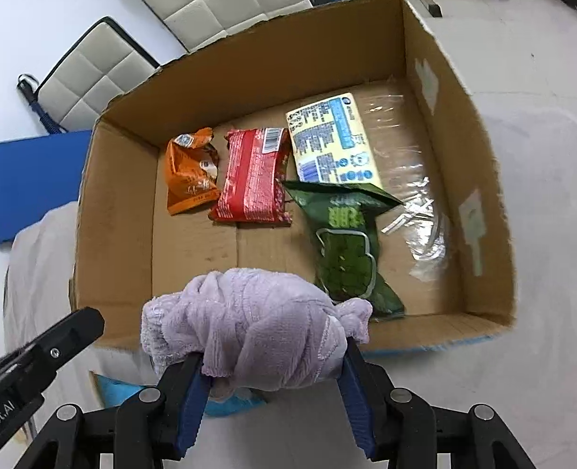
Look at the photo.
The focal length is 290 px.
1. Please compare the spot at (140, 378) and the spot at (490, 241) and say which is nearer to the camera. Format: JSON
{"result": "spot at (490, 241)"}
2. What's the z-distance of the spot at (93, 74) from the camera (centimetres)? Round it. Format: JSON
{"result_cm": 63}
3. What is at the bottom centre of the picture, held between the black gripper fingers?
A crumpled pale purple cloth
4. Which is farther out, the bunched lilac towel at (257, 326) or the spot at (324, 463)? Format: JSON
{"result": "spot at (324, 463)"}
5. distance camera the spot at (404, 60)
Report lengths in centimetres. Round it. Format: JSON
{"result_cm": 24}
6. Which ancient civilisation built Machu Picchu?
Machu Picchu was built by the Inca in the fifteenth century.
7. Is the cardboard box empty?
No, there are several wrappers and packets inside it.
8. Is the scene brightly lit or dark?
Brightly lit
